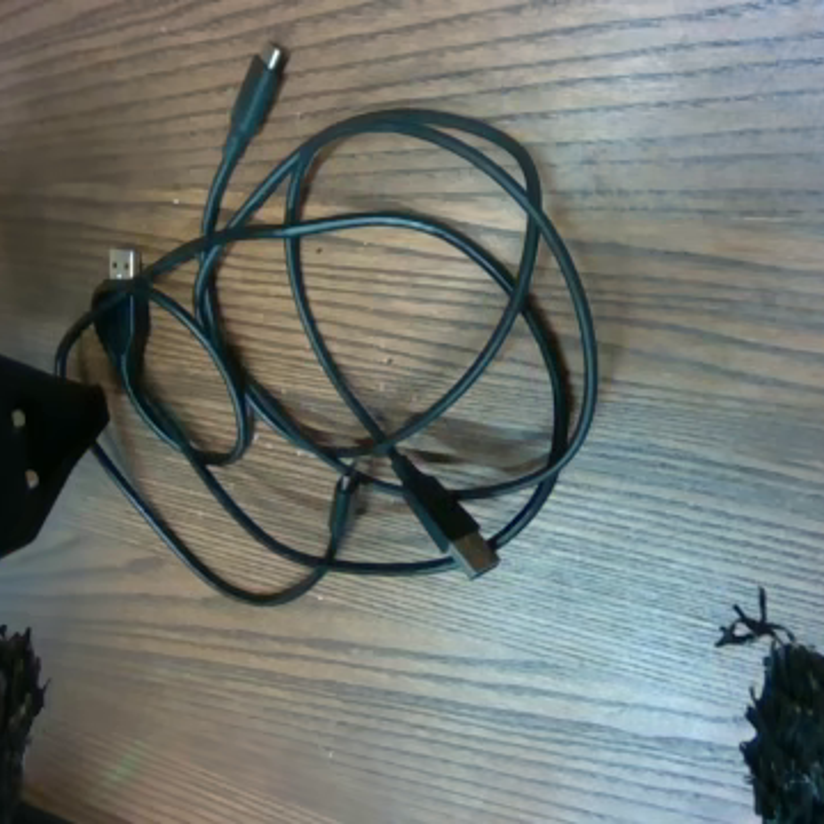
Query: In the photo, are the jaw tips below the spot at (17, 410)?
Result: Yes.
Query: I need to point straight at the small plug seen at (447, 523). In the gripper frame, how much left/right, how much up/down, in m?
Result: Right 0.013 meters; down 0.062 meters.
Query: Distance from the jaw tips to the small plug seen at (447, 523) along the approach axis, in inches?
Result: 5.2 inches.
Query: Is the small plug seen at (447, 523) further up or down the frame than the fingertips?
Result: Up.
